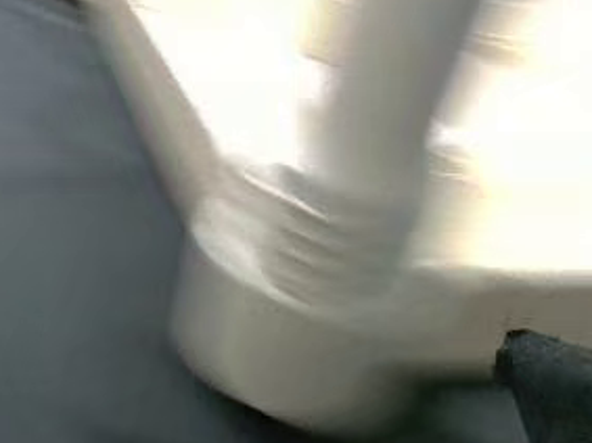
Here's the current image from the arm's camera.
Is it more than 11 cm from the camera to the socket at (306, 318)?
yes

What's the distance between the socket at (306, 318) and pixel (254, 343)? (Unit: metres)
0.017 m

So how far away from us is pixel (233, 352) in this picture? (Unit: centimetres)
19.2 cm

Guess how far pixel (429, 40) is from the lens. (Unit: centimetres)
14.5 cm

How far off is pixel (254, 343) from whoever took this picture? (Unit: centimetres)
18.7 cm

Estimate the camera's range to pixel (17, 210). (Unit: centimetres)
28.3 cm

